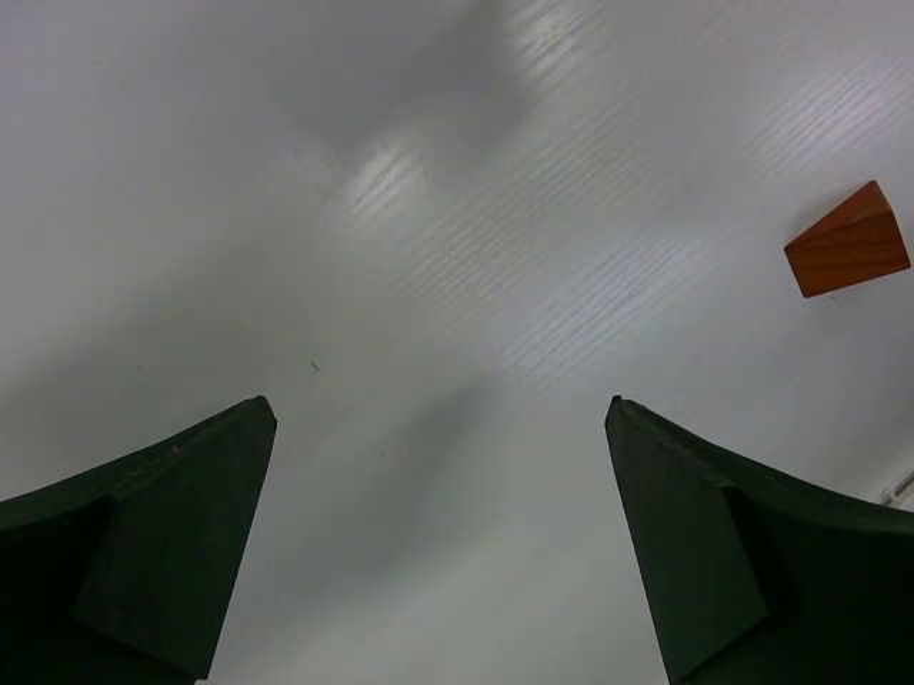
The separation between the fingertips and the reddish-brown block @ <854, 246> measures 21 centimeters.
